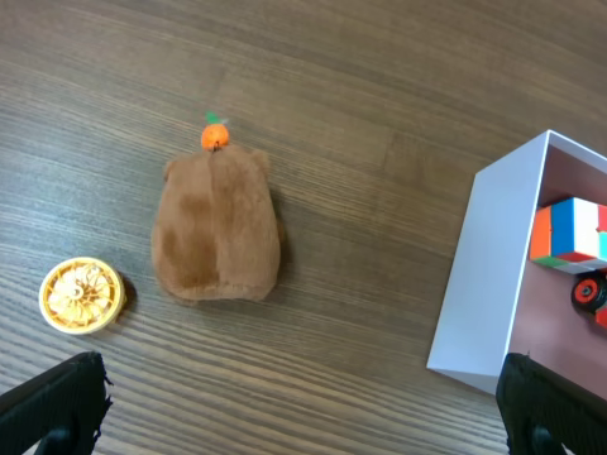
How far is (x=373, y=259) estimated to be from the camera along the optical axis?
0.35 metres

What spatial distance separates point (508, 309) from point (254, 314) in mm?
178

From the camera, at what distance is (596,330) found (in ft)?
1.23

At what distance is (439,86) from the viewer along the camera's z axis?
411 millimetres

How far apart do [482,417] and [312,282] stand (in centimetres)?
17.8

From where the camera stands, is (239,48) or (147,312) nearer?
(147,312)

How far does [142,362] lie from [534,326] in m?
0.33

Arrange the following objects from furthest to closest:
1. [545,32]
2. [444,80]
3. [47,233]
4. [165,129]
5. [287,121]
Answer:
1. [545,32]
2. [444,80]
3. [287,121]
4. [165,129]
5. [47,233]

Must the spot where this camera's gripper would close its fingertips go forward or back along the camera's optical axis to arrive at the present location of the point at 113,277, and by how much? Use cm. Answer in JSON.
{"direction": "forward", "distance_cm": 18.4}

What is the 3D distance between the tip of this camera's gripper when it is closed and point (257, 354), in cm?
22.5

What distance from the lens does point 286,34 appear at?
0.39m

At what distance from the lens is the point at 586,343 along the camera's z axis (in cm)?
37.0

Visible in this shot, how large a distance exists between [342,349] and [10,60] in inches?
13.75

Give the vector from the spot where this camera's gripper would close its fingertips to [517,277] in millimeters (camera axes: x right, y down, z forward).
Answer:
(140, -2, 170)

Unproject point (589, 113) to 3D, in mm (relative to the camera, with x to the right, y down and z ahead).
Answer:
(316, -126, 447)

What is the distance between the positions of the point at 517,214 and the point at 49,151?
35.4 cm

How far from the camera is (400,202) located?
0.37 m

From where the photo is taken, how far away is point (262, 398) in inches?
11.85

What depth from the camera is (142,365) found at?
289 millimetres

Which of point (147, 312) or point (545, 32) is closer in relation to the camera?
point (147, 312)

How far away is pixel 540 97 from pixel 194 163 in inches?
14.94

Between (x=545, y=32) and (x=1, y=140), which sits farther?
(x=545, y=32)

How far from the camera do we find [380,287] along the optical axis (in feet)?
1.12

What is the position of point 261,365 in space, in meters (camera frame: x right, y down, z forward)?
(-0.032, 0.104, 0.307)

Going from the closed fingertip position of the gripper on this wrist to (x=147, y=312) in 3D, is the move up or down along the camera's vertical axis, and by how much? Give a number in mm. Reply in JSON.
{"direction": "down", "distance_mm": 28}

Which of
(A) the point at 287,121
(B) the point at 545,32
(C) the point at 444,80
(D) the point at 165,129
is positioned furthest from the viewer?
(B) the point at 545,32

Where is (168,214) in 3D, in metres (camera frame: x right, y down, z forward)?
(-0.083, -0.008, 0.254)
